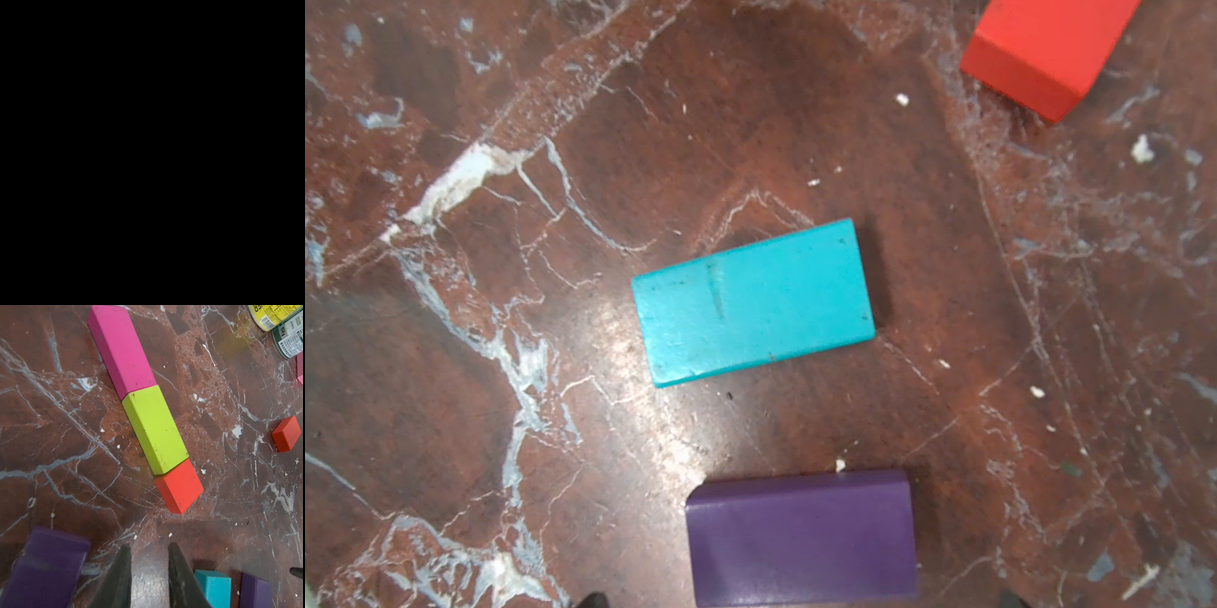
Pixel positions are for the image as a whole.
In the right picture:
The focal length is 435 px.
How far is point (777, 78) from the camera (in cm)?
12.3
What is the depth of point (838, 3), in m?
0.120
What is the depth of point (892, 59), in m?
0.120
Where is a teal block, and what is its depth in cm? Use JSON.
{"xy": [753, 300], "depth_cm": 11.3}
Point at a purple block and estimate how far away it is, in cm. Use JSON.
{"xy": [799, 540], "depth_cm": 11.5}
